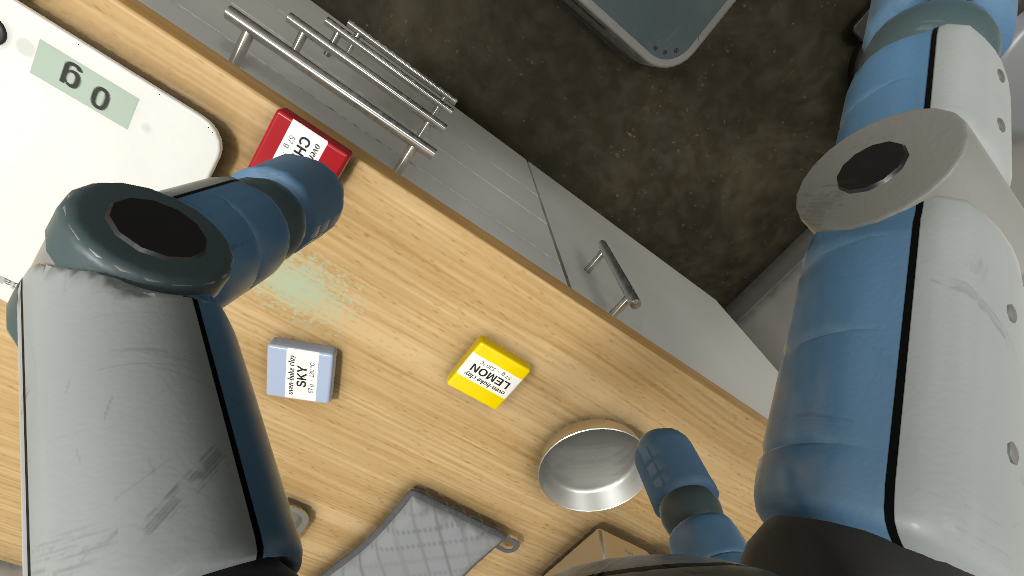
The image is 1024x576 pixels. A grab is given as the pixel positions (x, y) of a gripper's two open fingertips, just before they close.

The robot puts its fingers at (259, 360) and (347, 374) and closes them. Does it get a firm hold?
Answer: Yes

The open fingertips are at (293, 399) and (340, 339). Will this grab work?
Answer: Yes

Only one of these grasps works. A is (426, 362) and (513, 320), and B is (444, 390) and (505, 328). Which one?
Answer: B

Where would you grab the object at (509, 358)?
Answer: [[453, 349], [521, 388]]

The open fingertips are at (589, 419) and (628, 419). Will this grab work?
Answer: No

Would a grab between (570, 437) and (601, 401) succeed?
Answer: No

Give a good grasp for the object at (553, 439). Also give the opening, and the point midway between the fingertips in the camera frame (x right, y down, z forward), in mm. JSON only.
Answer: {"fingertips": [[581, 398], [589, 439]], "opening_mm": 52, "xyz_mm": [72, 128, 487]}

